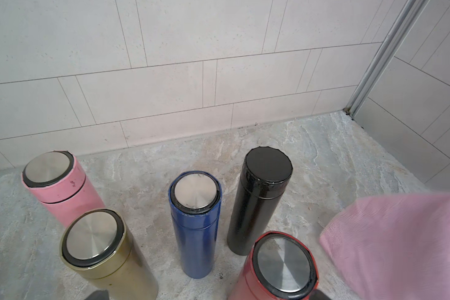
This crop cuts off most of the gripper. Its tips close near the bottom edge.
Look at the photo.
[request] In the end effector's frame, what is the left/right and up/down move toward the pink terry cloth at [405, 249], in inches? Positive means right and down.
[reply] [11.4, 5.3]
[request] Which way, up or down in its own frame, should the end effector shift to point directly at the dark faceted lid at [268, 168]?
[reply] down
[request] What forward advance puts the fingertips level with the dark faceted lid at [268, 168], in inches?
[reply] 7.1
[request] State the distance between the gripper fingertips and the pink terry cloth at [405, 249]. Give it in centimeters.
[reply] 35.9
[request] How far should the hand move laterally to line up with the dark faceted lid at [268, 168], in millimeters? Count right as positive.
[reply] 79
